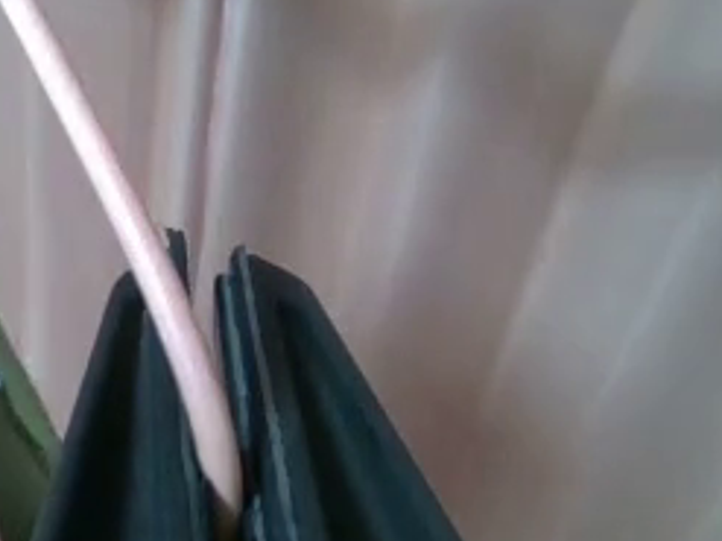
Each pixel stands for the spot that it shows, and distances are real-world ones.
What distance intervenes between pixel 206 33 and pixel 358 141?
152 millimetres

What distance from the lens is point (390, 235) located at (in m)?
0.79

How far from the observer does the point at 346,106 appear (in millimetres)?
735

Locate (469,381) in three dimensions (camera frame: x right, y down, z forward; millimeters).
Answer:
(85, 92, 813)

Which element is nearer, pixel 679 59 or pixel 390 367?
pixel 679 59

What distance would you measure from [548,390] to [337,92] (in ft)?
0.94

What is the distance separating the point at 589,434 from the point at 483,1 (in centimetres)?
34.9

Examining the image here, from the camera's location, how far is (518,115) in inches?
26.47

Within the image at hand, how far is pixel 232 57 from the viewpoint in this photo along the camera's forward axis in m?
0.76

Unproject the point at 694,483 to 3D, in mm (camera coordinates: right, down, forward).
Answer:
(239, 159, 764)

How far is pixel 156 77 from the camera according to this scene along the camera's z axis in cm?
80.0

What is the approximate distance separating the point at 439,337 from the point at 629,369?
0.465 feet

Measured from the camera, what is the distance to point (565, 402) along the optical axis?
794mm

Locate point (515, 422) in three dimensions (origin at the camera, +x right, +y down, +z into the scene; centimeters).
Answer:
(12.3, 12.7, 82.4)

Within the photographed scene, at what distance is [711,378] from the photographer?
0.72m

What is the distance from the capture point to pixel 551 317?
0.75 meters

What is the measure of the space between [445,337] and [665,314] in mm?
165

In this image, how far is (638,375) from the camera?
0.75 m

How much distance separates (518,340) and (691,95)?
226mm

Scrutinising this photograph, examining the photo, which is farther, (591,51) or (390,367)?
(390,367)

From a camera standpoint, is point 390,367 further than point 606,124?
Yes
